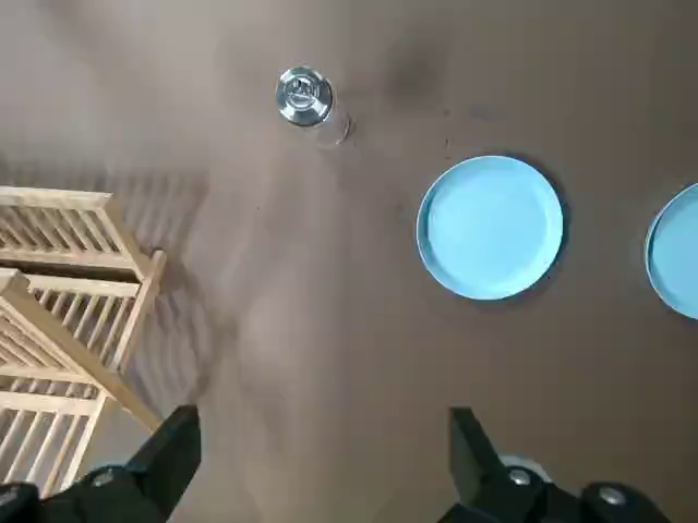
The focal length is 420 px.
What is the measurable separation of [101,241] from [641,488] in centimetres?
81.0

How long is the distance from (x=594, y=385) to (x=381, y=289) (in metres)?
0.33

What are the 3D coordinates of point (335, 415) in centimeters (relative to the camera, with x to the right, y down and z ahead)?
(-2.2, 22.3, 61.6)

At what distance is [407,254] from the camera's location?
1.875ft

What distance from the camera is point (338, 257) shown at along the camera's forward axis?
578mm

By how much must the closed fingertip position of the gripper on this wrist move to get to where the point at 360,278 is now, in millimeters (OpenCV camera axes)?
(22, -34, 425)

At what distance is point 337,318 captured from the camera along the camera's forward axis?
59.2cm

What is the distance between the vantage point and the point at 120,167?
57.5cm

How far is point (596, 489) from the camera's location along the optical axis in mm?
92

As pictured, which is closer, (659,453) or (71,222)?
(71,222)

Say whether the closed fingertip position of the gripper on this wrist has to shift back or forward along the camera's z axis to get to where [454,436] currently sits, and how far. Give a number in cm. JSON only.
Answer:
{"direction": "back", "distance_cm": 2.6}

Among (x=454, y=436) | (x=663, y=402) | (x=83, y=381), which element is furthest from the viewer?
(x=663, y=402)

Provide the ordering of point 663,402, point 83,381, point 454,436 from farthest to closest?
point 663,402 → point 83,381 → point 454,436

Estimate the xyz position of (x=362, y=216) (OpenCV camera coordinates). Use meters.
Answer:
(0.016, -0.063, 0.567)

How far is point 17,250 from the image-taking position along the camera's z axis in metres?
0.56

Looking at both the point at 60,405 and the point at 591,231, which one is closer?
the point at 60,405

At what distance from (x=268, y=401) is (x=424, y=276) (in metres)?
0.29

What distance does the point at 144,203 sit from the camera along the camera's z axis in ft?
1.91

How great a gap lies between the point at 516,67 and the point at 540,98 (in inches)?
1.96

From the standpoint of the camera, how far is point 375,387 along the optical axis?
1.985 ft

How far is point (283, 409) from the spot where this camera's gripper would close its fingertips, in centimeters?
49.9

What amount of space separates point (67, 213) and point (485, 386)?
0.58m

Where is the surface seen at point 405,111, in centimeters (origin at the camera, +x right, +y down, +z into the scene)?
(7.0, -19.5, 54.2)

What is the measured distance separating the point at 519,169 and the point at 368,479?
49.2cm

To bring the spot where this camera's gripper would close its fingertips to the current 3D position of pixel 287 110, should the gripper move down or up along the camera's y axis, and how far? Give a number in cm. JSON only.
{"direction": "up", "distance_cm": 19.6}

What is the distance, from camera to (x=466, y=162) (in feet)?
1.77

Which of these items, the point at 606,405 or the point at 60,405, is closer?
the point at 60,405
